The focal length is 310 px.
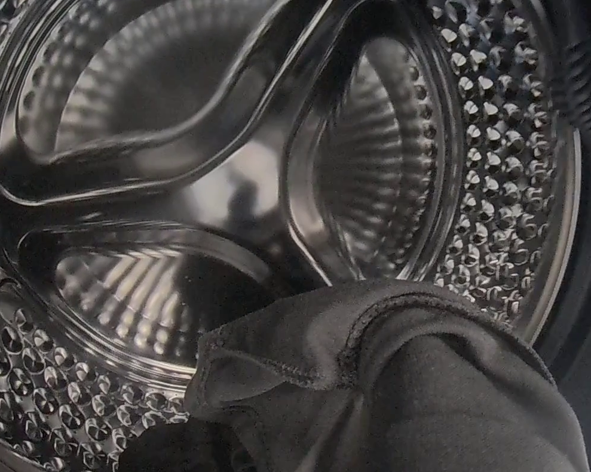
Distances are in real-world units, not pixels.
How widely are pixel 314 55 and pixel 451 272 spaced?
0.272 m

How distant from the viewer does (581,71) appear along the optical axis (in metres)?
0.067

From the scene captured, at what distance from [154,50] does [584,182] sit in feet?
1.071

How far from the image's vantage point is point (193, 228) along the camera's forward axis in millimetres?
296

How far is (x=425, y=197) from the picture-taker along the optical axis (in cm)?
36.0

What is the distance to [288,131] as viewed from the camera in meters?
0.277

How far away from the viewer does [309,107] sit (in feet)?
0.905

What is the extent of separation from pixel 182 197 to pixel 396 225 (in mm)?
245

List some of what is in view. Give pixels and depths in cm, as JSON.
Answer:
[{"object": "drum", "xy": [164, 68], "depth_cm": 24.9}]

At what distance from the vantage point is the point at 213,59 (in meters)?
0.252

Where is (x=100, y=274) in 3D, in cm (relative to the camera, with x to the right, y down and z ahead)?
(-19.6, 3.8, 29.7)

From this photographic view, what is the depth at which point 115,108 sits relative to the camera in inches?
9.85

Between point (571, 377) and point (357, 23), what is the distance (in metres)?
0.338

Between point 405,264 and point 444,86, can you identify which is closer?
point 444,86

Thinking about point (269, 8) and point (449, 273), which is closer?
point (269, 8)

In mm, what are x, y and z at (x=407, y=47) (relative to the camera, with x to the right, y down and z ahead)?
(113, -210, 291)

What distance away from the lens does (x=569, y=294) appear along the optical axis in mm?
118

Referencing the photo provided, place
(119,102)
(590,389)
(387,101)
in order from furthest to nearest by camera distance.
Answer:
(387,101), (119,102), (590,389)
